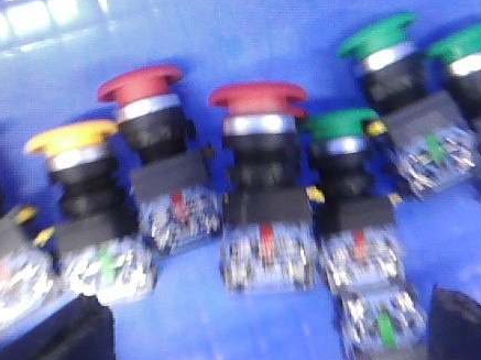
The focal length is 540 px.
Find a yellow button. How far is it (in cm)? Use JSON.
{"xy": [87, 133], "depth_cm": 22.2}
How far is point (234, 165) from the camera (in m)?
0.208
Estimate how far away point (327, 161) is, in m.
0.232
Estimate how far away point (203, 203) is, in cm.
22.9
